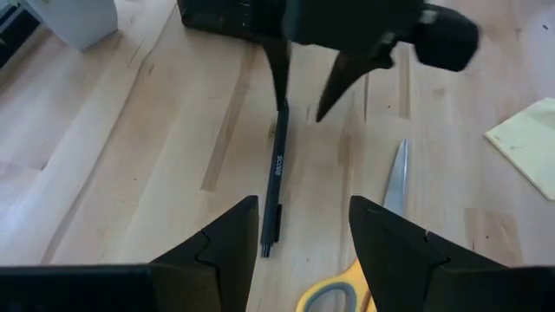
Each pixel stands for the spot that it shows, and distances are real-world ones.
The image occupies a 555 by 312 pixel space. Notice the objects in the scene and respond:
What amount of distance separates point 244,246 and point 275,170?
0.505 feet

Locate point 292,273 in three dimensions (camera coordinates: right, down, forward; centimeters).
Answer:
(0.9, 8.4, 20.6)

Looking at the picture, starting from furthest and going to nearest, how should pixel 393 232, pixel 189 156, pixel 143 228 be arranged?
pixel 189 156 > pixel 143 228 > pixel 393 232

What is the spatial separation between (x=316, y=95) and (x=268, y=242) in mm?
150

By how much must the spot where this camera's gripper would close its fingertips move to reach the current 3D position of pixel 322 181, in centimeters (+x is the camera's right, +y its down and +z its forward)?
(2.6, 0.0, 12.9)

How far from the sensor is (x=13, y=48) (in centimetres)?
28.2

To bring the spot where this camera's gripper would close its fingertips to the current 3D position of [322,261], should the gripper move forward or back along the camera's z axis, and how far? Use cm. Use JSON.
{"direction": "forward", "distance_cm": 10.1}

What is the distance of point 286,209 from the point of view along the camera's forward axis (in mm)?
227

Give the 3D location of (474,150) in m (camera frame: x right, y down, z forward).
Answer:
(0.182, -0.008, 0.260)

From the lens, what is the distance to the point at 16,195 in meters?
0.221

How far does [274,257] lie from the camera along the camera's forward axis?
21.0 cm

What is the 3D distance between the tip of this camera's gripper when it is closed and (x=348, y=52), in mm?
75

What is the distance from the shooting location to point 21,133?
9.63 inches

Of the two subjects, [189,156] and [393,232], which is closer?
[393,232]

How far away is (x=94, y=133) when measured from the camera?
0.248 meters

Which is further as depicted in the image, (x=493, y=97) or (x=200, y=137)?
(x=493, y=97)

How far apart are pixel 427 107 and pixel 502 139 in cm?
7.3

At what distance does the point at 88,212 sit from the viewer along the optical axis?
218 millimetres

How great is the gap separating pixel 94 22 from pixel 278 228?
273 mm

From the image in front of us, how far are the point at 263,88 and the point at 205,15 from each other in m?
0.111

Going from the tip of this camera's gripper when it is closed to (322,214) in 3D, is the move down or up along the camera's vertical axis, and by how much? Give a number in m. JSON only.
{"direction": "down", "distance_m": 0.026}

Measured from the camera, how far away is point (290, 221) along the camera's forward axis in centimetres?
22.3

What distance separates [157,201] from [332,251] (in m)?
0.143

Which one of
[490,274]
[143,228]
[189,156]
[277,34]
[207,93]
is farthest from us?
[207,93]

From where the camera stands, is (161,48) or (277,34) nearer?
(277,34)

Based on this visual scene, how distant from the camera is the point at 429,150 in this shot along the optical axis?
0.258 metres

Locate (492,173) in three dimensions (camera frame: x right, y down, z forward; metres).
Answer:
(0.191, 0.013, 0.250)
